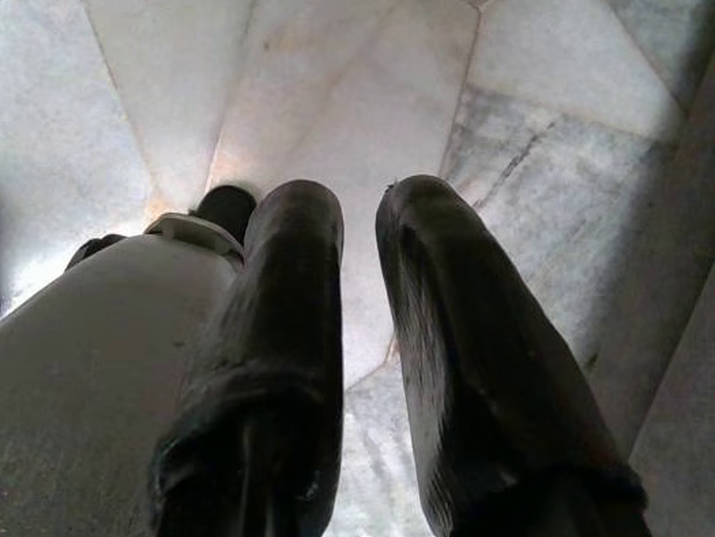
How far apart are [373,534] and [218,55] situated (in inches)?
23.79

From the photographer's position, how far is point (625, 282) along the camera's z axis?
2.258 feet

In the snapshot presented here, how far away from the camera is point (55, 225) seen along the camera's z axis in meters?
0.588

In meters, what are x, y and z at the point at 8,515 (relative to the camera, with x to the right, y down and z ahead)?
(-0.059, 0.042, 0.092)

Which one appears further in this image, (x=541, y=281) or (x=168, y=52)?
(x=541, y=281)

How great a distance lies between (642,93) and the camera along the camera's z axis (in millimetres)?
637

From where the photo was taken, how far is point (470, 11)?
0.603m

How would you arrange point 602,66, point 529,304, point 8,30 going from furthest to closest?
1. point 602,66
2. point 8,30
3. point 529,304

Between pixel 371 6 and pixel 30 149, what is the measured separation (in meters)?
0.392

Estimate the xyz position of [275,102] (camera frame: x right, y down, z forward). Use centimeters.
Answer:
(-8.8, -17.8, 59.1)

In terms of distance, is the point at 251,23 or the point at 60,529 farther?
the point at 251,23

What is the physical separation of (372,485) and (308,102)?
1.546ft

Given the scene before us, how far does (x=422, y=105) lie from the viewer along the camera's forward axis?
0.612 metres

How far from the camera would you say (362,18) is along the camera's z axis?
59.0 centimetres

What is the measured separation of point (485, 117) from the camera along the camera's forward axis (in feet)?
2.047

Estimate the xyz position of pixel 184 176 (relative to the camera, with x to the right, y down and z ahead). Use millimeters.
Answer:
(-187, -99, 593)

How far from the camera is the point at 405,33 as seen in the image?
0.598 m

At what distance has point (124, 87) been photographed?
57.2cm

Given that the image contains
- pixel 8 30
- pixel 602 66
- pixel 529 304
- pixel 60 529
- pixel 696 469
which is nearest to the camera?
pixel 529 304

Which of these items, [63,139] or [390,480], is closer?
[63,139]

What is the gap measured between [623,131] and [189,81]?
0.493 metres

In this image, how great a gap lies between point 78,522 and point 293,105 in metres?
0.547

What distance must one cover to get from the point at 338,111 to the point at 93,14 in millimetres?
270
